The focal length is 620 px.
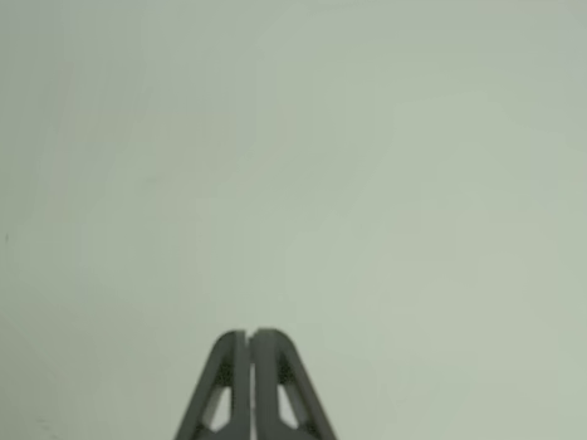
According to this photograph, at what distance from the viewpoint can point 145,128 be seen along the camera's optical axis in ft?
2.164

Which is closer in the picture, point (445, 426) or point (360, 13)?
point (360, 13)

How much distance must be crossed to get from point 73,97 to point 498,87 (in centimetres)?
43.7

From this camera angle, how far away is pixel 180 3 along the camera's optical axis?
2.035ft

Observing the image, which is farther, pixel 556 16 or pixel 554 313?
pixel 554 313

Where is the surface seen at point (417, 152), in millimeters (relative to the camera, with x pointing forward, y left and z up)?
(684, -132, 70)

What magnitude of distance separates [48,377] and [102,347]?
91 millimetres

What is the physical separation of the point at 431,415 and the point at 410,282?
20.0cm

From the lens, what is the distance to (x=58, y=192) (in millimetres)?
678

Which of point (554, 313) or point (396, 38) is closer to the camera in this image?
point (396, 38)

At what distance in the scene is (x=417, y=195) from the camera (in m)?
0.699

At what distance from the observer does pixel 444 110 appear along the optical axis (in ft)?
2.200

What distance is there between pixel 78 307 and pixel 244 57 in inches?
13.90

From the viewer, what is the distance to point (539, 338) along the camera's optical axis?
0.768 metres

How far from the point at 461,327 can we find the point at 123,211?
427 mm

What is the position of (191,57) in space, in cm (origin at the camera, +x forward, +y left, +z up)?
(63.7, 10.3, 16.3)

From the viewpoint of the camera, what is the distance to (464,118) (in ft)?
2.212

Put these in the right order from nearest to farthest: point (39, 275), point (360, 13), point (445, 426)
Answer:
point (360, 13)
point (39, 275)
point (445, 426)

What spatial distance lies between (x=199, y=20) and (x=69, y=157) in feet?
0.658

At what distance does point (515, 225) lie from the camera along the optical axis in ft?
2.354

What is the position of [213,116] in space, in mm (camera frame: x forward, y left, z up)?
(658, 85, 108)

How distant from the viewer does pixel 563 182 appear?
2.306 feet

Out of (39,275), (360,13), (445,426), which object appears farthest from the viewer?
(445,426)
